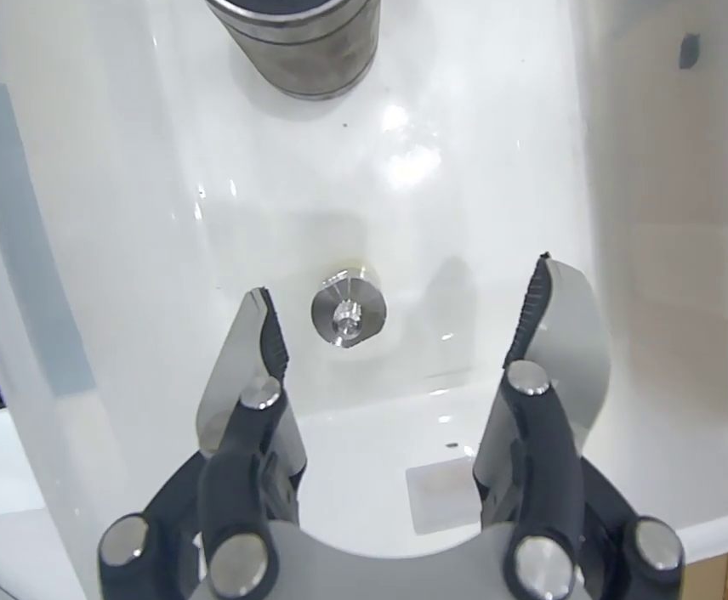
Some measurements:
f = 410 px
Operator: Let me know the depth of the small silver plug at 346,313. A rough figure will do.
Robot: 133 mm
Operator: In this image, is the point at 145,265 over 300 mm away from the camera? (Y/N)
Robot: N
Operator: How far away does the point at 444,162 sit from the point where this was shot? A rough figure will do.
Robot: 168 mm
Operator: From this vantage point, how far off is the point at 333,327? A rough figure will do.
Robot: 136 mm
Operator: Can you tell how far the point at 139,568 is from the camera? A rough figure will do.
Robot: 68 mm
